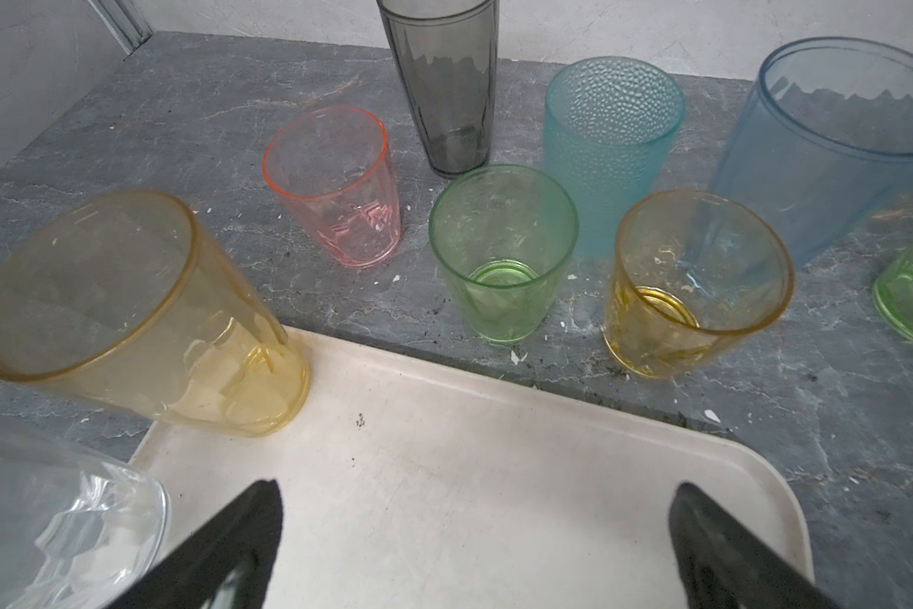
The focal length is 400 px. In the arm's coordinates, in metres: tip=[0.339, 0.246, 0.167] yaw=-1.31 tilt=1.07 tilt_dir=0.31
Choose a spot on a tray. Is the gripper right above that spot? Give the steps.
Tray: pixel (484, 501)
Where the gripper would land: (500, 538)
Error right in the image ≈ -0.009 m
Error up in the image ≈ 0.018 m
Image right, in the arm's axes = (cos(yaw), sin(yaw)) = (cos(-1.31), sin(-1.31)) = (0.258, -0.966)
Image up, in the arm's axes = (-sin(yaw), cos(yaw)) = (0.966, 0.258)
Move = error right × image right + error up × image up = -0.009 × (0.258, -0.966) + 0.018 × (0.966, 0.258) = (0.015, 0.013) m
New position = tip + move = (0.339, 0.246) + (0.015, 0.013) = (0.354, 0.259) m
Length of the move = √(0.015² + 0.013²) = 0.01985 m
Lined up (within 0.02 m)? 0.01985 < 0.02, so yes
